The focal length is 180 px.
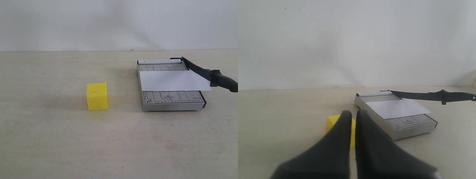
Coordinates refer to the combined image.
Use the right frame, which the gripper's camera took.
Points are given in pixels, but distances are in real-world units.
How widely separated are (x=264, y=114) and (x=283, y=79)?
18.1cm

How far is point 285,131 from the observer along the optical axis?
1.507 ft

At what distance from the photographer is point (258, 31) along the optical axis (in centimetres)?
57.4

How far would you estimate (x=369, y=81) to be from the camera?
2.816 feet

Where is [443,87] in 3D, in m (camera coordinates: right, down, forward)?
(0.535, 0.036, 1.125)

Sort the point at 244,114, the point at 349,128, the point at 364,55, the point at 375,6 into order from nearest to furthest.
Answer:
the point at 349,128
the point at 244,114
the point at 375,6
the point at 364,55

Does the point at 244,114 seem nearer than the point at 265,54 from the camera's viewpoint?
Yes

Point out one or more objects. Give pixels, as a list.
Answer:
- cube (332, 122)

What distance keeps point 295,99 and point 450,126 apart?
1.792 feet

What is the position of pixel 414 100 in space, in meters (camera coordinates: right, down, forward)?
(0.263, 0.084, 0.822)

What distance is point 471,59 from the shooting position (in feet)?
3.79

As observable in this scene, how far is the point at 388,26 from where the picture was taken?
774 millimetres

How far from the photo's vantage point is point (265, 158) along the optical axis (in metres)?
0.37

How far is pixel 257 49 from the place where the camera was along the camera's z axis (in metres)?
0.59

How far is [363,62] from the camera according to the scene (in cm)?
79.8

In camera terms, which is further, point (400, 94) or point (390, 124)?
point (400, 94)

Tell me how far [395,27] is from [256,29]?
53.5 centimetres

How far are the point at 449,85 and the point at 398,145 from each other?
2.759 ft
